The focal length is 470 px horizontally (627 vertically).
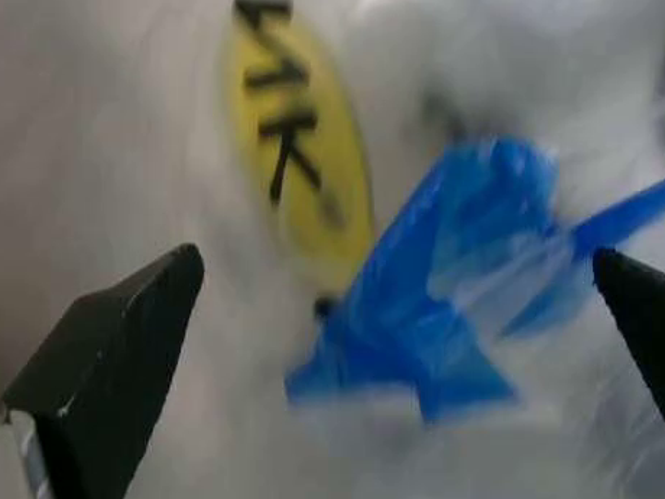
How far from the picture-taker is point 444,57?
0.22 m

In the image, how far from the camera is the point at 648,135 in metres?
0.20

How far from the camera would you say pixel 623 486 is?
0.17 meters

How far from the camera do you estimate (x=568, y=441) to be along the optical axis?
19.0cm

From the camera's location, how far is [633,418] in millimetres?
173

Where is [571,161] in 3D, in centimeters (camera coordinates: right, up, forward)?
(11.6, 3.2, 22.3)

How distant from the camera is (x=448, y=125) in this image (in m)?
0.24

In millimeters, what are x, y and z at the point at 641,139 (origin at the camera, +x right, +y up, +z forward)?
(137, 36, 201)

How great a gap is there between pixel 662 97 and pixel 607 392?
9.9 cm

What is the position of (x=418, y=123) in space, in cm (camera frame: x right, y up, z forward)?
(4.6, 4.9, 24.6)

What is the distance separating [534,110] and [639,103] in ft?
0.15

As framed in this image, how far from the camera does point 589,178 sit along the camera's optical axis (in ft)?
0.71

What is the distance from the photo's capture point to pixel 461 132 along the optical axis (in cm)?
24.7

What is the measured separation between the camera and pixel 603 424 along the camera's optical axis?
0.18 metres
